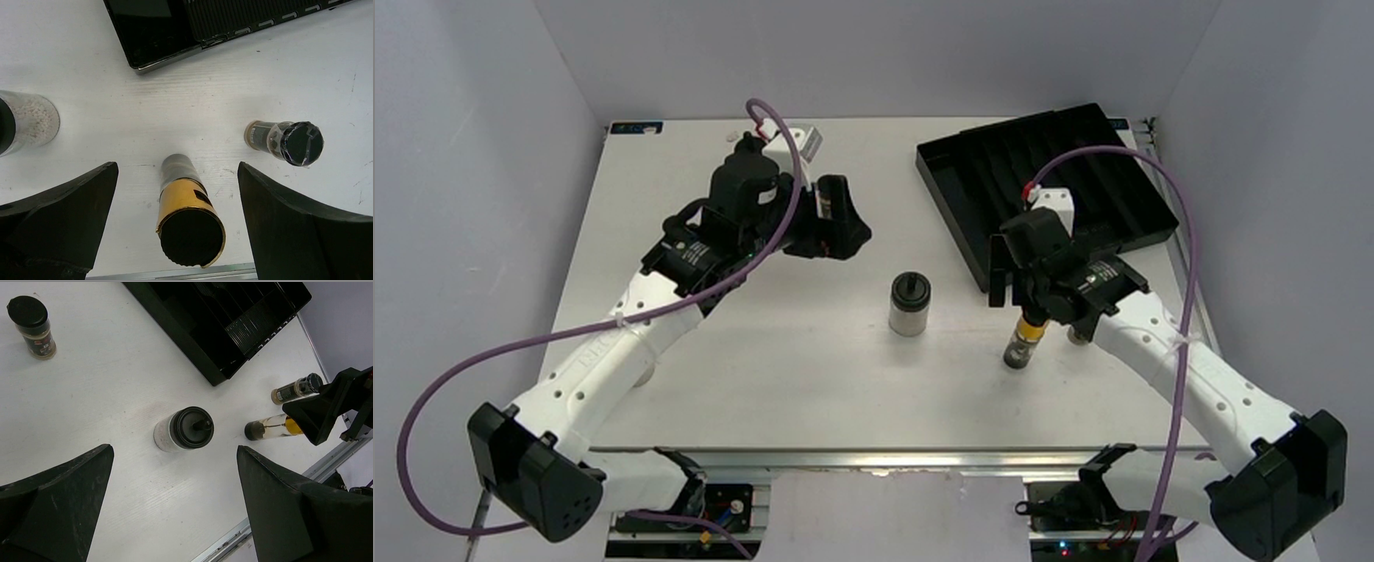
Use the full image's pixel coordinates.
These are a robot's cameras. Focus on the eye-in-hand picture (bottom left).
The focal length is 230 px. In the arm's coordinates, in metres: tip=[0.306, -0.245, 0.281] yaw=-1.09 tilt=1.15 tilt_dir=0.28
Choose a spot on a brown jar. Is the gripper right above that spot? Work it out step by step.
Brown jar: at (32, 326)
Going straight down, the gripper lands at: (116, 465)
Gap right in the image ≈ -0.126 m
Gap up in the image ≈ 0.158 m
Image right, in the arm's axes = (cos(yaw), sin(yaw)) = (cos(-1.09), sin(-1.09)) = (0.462, -0.887)
Image up, in the arm's axes = (-sin(yaw), cos(yaw)) = (0.887, 0.462)
Move = gap right × image right + gap up × image up = -0.126 × (0.462, -0.887) + 0.158 × (0.887, 0.462) = (0.082, 0.185) m
Goal = tip + move = (0.306, -0.245) + (0.082, 0.185) = (0.388, -0.060) m
Distance to move = √(0.082² + 0.185²) = 0.202 m
Lined up (within 0.02 m)? 0.202 ≥ 0.02, so no
